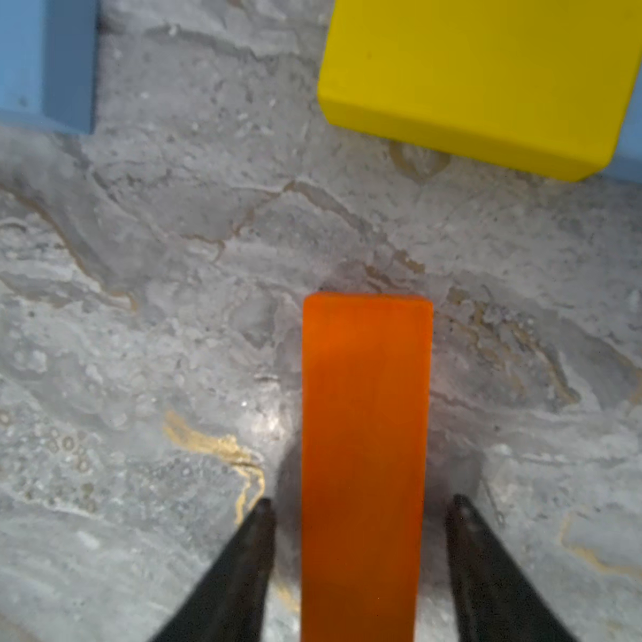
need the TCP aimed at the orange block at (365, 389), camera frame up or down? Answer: up
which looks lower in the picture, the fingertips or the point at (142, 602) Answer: the point at (142, 602)
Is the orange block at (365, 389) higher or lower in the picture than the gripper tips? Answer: higher
